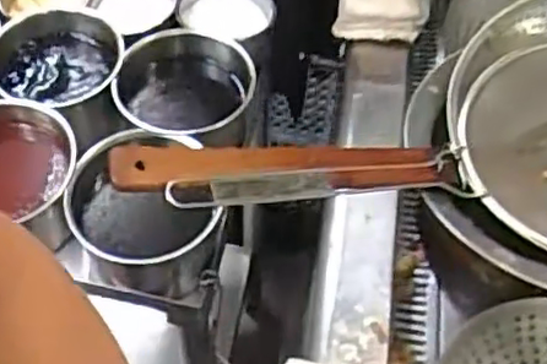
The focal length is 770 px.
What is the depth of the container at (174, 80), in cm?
91.1
